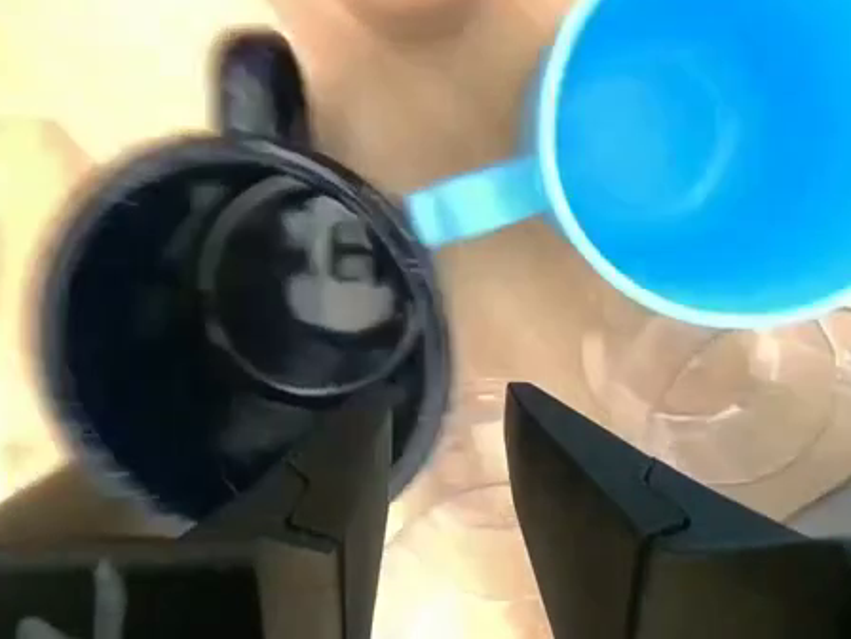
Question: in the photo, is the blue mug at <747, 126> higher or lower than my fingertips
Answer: In the photo, the blue mug at <747, 126> appears higher than the fingertips.

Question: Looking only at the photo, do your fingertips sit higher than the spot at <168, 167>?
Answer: No.

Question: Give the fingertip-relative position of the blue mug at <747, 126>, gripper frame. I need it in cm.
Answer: It needs 9.6 cm to the right, 4.0 cm up and 10.0 cm forward.

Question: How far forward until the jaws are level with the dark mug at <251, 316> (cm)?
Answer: 11.9 cm.

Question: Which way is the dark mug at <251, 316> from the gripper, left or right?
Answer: left

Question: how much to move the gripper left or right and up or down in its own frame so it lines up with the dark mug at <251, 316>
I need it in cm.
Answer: To center the dark mug at <251, 316> on the tool axis, the gripper moves 6.6 cm to the left and 3.1 cm down.

